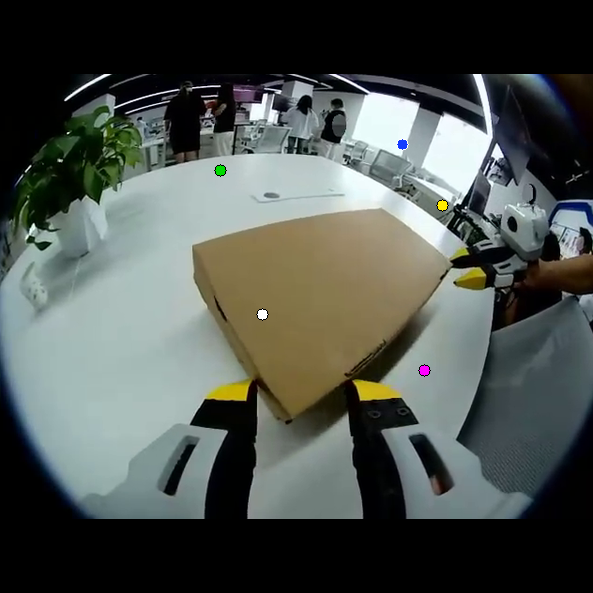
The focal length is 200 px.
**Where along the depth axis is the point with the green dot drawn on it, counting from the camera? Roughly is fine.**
58 cm

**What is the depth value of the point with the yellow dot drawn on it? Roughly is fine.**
163 cm

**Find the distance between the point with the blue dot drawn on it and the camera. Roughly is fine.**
340 cm

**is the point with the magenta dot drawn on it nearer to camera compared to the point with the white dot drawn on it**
Nope

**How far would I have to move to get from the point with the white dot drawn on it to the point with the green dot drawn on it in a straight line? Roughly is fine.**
70 cm

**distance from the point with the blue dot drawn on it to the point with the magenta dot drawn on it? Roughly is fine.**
567 cm

